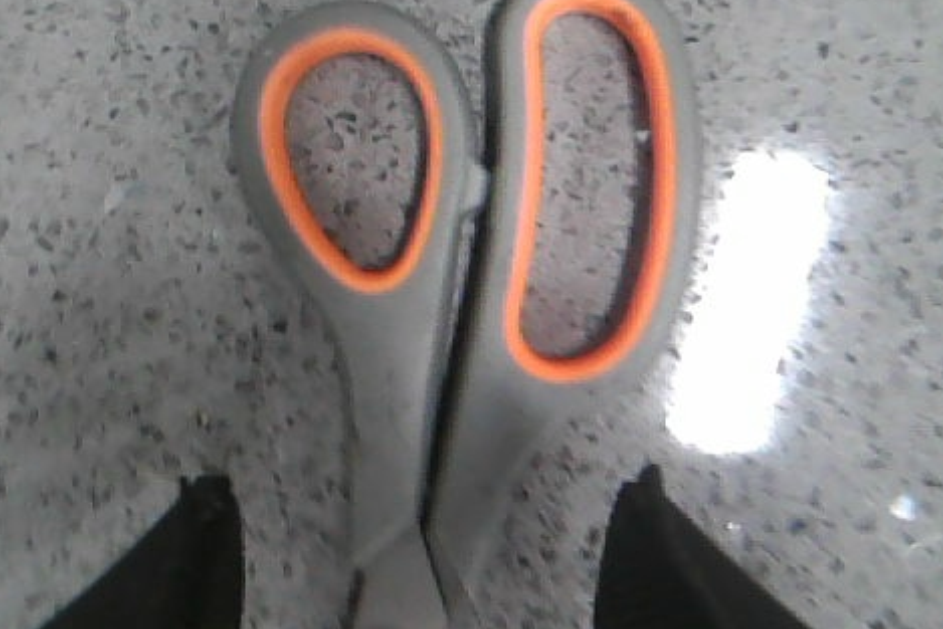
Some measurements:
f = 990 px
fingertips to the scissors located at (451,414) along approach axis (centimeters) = 5.0
